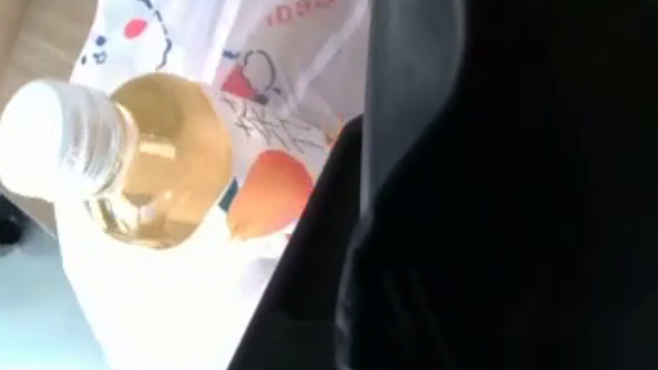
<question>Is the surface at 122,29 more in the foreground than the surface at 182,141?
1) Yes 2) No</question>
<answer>2</answer>
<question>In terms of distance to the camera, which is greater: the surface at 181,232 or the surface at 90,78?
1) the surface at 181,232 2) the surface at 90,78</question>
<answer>2</answer>
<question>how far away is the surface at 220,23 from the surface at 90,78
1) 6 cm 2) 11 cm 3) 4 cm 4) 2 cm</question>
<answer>1</answer>
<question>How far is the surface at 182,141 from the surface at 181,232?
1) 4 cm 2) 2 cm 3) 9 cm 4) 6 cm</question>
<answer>1</answer>
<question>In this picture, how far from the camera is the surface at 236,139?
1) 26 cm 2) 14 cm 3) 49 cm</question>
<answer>1</answer>
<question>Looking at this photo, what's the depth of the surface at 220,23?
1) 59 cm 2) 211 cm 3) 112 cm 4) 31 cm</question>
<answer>4</answer>
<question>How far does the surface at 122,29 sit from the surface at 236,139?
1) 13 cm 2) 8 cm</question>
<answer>2</answer>
